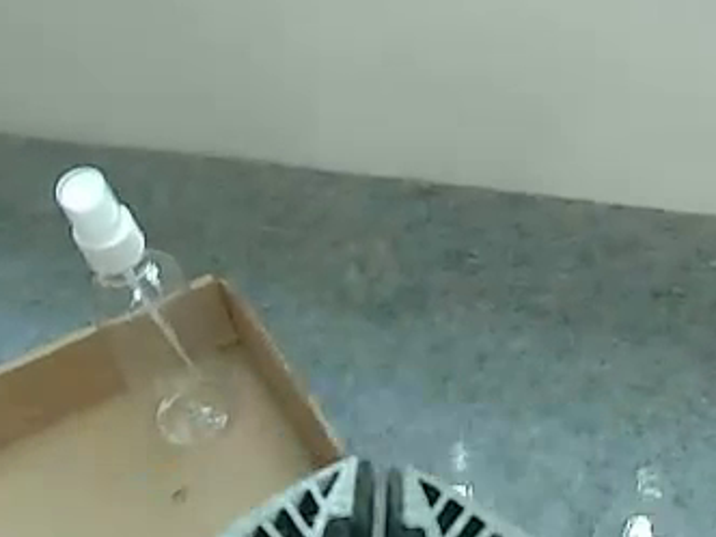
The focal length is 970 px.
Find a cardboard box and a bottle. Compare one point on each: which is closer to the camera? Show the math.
Cardboard box: pixel (46, 499), depth ≈ 42.6 cm
Bottle: pixel (136, 279), depth ≈ 38.3 cm
Compare the depths: 38.3 < 42.6
Closer to the camera: bottle
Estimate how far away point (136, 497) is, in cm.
42.1
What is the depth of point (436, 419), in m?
0.430
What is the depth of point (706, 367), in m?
0.430
